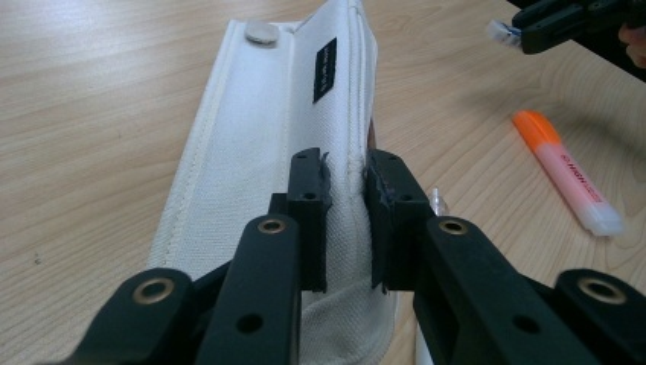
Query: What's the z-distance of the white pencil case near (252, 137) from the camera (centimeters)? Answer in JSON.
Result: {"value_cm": 20.6}
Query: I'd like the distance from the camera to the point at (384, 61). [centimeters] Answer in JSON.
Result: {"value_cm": 31.3}
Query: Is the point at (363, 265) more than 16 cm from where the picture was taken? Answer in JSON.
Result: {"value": false}
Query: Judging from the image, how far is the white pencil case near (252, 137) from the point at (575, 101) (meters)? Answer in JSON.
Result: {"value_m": 0.356}
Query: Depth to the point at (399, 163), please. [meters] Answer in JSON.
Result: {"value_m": 0.104}
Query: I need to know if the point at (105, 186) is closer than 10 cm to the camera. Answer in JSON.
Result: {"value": false}
